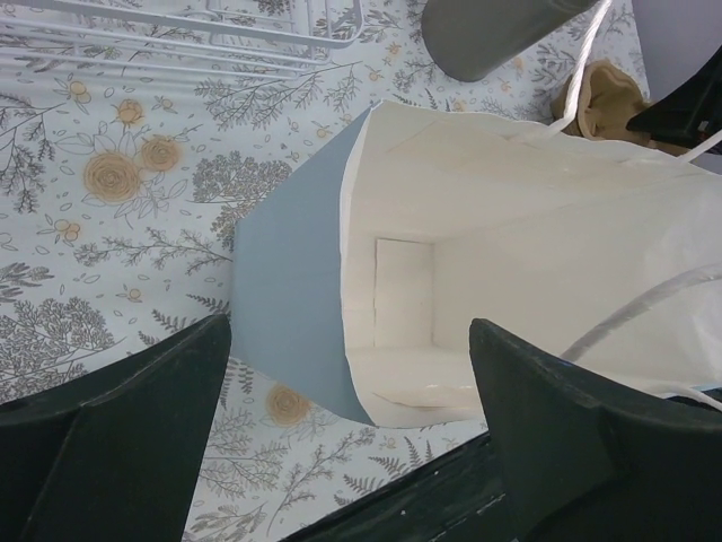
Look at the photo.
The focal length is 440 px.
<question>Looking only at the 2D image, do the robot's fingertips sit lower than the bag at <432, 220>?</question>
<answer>Yes.</answer>
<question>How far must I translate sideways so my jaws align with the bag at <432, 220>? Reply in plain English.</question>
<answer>The off-center distance of the bag at <432, 220> from the gripper centerline is 6.7 cm to the right.</answer>
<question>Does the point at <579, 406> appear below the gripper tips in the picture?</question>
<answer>Yes.</answer>
